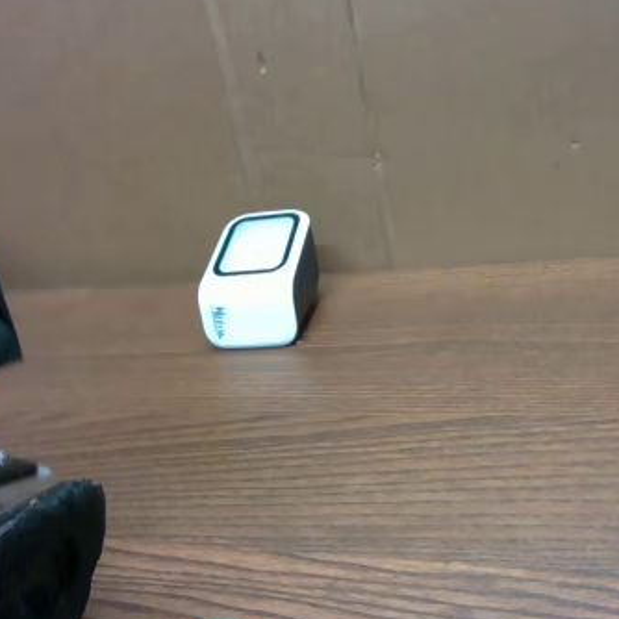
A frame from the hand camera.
1. Could you work out how far sideways the hand must move to line up with the white barcode scanner located at [258, 286]?
Close to 117 millimetres to the left.
2. how far till the fingertips are even with the white barcode scanner located at [258, 286]
Something like 399 millimetres.
